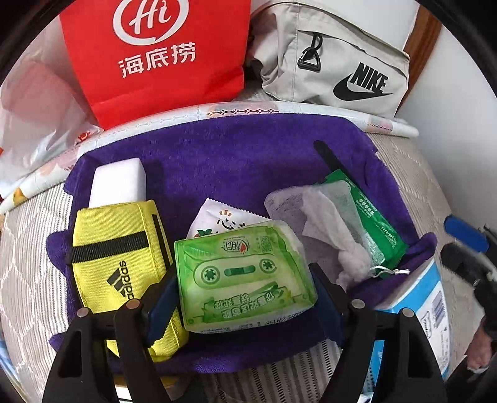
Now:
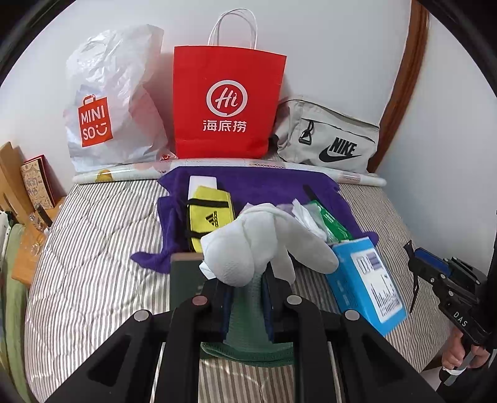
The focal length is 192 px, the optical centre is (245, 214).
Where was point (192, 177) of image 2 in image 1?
[97, 172]
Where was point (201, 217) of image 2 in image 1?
[98, 284]
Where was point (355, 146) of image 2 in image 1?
[385, 79]
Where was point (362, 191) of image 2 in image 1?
[395, 145]
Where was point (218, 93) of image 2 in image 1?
[133, 10]
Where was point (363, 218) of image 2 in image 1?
[405, 193]
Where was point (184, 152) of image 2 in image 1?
[107, 121]
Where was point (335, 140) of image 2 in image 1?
[359, 66]
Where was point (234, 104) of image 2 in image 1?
[164, 19]
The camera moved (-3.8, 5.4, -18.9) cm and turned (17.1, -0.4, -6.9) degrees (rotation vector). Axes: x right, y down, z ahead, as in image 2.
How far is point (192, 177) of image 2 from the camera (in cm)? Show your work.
In image 1: (97, 172)
Lens distortion: too large to triangulate
Depth ≈ 33.5 cm
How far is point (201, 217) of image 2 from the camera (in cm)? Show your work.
In image 1: (98, 284)
Lens distortion: too large to triangulate
Depth ≈ 26.4 cm
